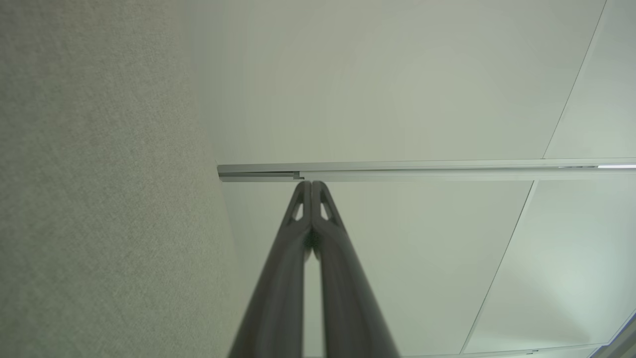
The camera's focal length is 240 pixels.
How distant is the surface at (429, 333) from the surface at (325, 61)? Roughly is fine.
Looks like 1.31 metres.
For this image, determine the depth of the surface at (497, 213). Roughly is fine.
Somewhere near 0.84 metres.
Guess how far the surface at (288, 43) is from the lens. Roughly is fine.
I'd say 0.59 metres.
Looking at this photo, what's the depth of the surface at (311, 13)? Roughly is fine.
0.56 metres, roughly.
